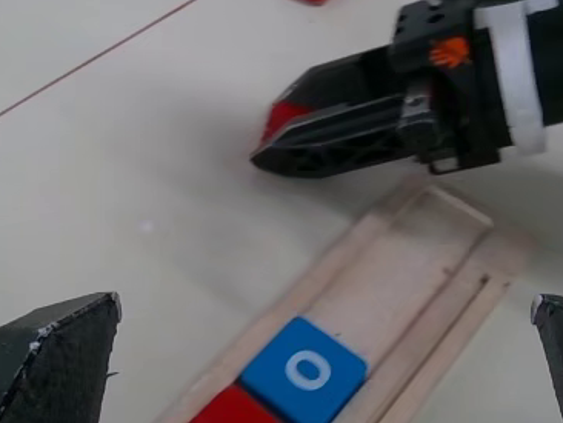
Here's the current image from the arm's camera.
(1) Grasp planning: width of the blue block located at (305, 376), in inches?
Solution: ~1.2 inches
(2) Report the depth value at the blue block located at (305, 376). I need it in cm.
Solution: ~19.5 centimeters
